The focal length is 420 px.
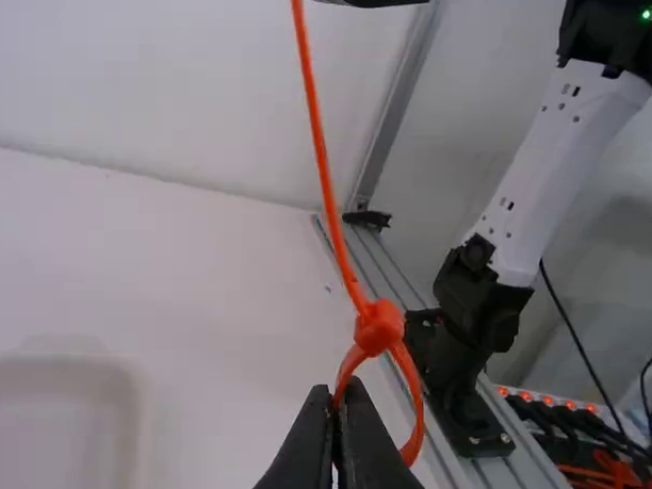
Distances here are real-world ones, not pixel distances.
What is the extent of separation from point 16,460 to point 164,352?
15.4cm

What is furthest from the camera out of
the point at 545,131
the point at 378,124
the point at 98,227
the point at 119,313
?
the point at 378,124

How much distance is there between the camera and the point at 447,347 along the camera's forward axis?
447 mm

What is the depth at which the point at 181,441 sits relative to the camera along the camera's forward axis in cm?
35.3

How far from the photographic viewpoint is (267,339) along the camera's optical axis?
510 millimetres

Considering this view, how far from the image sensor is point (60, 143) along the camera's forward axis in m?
0.78

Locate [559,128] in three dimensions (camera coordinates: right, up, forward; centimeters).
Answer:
(19.9, 9.9, 34.9)

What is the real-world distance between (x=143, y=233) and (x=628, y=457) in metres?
0.74

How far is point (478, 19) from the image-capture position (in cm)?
81.4

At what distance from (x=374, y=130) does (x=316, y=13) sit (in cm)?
25.1

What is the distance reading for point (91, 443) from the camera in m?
0.33

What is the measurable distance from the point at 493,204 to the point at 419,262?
0.69 meters

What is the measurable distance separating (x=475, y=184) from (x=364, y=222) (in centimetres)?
31.9

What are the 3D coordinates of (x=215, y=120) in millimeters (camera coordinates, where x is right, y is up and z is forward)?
(-215, 241, 820)

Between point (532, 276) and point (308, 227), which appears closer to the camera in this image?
point (532, 276)

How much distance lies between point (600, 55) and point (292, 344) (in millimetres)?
424

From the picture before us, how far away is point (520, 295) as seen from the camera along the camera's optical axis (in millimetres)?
399

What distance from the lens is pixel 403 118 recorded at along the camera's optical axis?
34.30 inches

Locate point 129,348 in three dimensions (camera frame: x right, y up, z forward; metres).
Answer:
(-0.202, -0.107, 0.427)

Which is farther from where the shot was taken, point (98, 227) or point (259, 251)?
point (259, 251)

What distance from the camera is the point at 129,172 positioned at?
0.83 metres

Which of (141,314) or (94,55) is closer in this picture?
(141,314)

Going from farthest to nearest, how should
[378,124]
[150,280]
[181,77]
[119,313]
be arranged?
[378,124]
[181,77]
[150,280]
[119,313]
